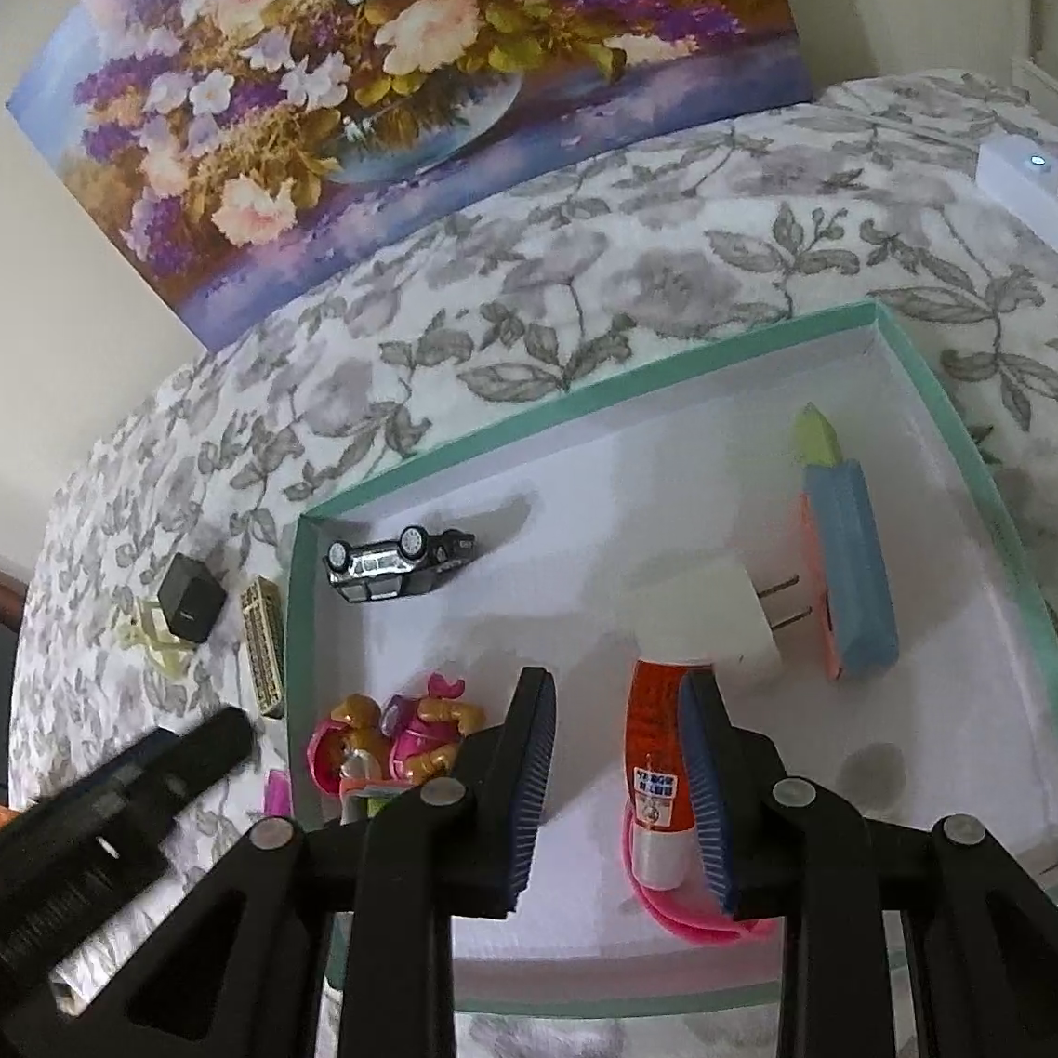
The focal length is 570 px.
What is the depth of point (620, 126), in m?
0.343
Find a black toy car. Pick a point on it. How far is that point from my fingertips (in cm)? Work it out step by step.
Where the fingertips would meet: pixel (613, 690), depth ~ 12.9 cm
Black toy car: pixel (410, 564), depth ~ 22.7 cm
Forward = object depth - fingertip depth = 22.7 - 12.9 = 9.8 cm
Right of the fingertips ~ -8.3 cm
Down from the fingertips ~ -2.3 cm
Total distance = sqrt(forward**2 + right**2 + down**2) = sqrt(9.8**2 + (-8.3)**2 + (-2.3)**2) = 13.0 cm
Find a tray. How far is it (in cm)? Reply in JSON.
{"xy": [657, 468], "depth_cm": 23.8}
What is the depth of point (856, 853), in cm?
6.2
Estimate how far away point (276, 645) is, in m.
0.265
